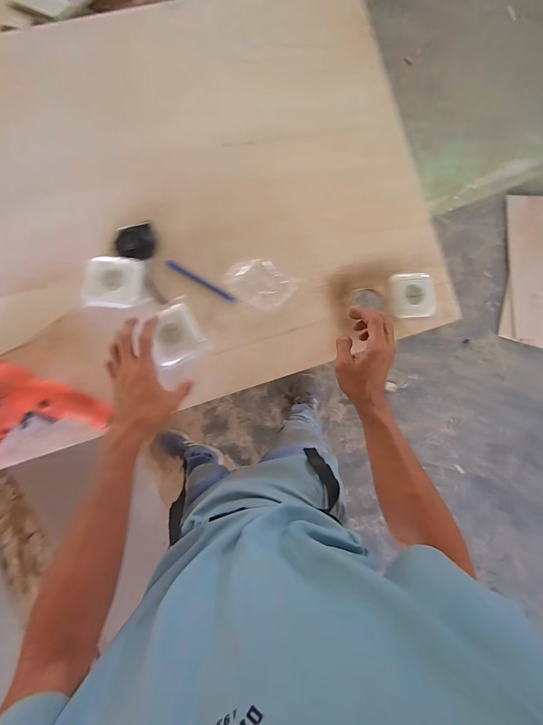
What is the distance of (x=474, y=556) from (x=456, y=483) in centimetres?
33.7

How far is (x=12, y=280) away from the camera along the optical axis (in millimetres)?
552

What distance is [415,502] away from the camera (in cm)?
40.0

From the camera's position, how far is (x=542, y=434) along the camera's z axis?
1411 millimetres

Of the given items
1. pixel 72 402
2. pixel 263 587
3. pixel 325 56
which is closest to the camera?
pixel 263 587

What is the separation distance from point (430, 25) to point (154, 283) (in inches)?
83.27

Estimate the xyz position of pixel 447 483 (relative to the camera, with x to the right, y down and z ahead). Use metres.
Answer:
(0.791, 0.546, 1.402)

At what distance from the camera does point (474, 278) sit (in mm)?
1412

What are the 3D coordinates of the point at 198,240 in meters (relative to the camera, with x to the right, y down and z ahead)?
(-0.133, -0.222, 0.567)

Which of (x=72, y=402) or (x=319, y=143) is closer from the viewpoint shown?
(x=72, y=402)

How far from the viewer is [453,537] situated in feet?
1.247

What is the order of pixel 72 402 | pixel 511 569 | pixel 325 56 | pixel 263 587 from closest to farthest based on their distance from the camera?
1. pixel 263 587
2. pixel 72 402
3. pixel 325 56
4. pixel 511 569

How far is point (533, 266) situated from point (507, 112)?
2.294ft

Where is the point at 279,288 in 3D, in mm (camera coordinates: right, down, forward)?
(14, -127, 537)

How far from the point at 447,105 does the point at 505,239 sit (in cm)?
68.8

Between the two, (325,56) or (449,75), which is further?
(449,75)

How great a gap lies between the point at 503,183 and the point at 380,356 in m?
1.610

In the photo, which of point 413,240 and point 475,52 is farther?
point 475,52

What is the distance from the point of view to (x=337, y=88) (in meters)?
0.567

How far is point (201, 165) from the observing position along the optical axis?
22.25 inches

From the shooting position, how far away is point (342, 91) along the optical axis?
0.569m

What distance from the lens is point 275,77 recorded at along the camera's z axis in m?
0.554

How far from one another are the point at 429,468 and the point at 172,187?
1447 mm
